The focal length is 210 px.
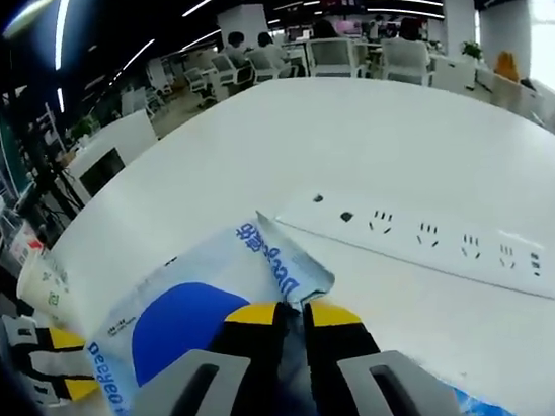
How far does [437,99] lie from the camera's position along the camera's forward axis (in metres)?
0.375

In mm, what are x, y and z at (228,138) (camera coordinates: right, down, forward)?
(-93, -131, 381)

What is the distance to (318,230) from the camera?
0.593ft

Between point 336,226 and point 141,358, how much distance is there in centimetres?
19.5

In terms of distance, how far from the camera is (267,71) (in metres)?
2.378

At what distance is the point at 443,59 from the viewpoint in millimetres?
1522

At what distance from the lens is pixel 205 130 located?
18.07 inches

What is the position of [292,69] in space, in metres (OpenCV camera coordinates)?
(0.179, -1.913, 2.504)

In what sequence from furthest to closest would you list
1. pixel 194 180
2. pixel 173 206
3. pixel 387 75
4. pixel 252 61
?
1. pixel 252 61
2. pixel 387 75
3. pixel 194 180
4. pixel 173 206

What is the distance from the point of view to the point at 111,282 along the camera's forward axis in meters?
0.182

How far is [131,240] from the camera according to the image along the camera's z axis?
9.01 inches

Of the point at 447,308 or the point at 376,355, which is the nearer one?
the point at 376,355

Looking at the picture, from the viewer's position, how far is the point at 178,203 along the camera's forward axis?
0.259 m

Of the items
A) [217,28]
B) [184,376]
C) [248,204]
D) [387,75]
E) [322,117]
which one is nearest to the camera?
[184,376]

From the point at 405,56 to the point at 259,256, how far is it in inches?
94.36

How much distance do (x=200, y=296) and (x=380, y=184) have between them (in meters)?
0.195

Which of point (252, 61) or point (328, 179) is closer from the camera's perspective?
point (328, 179)

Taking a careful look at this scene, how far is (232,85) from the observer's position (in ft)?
9.152

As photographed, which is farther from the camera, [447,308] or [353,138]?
[353,138]

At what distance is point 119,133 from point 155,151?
4.588 ft

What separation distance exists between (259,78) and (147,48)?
3999 mm

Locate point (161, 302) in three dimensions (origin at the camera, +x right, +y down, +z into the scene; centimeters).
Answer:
(-9.0, 7.2, 13.6)

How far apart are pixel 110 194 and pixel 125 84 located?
5657 mm
